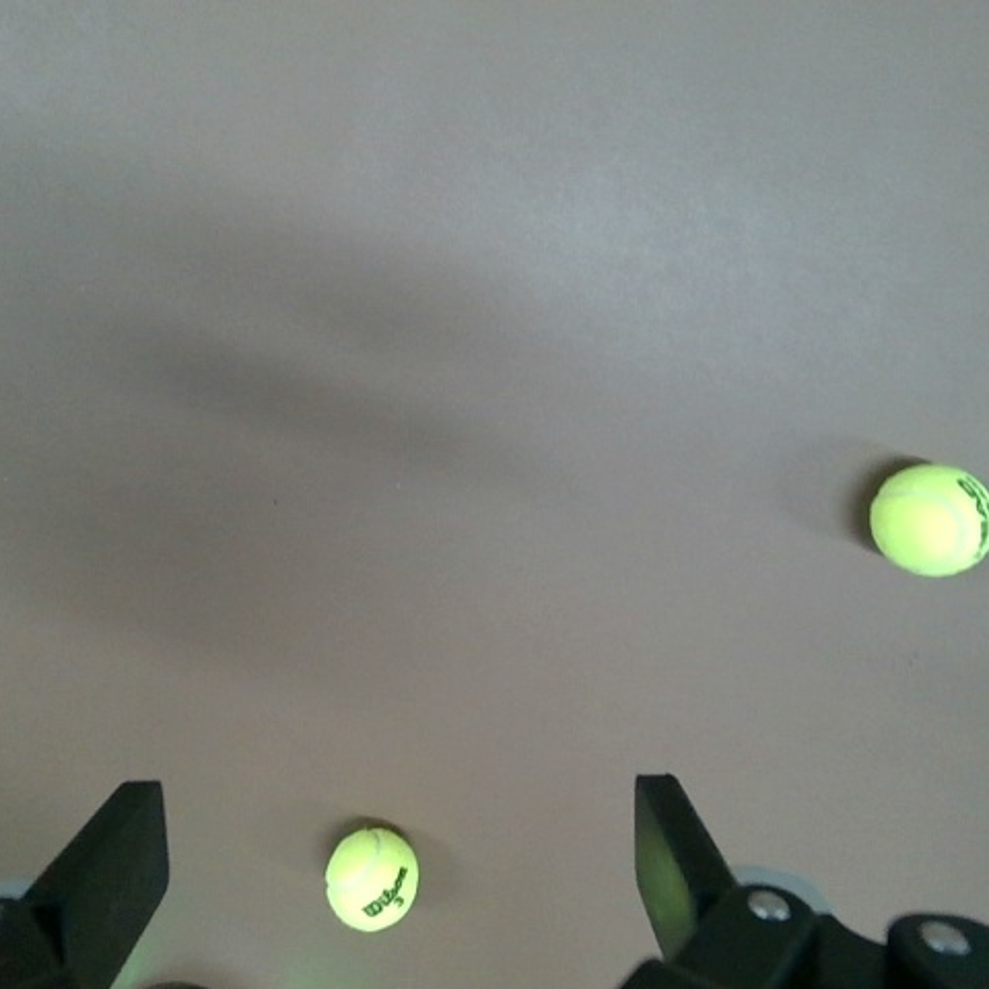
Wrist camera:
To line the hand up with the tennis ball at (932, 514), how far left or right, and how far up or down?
right by 29 centimeters / up by 2 centimeters

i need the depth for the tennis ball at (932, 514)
45 centimeters

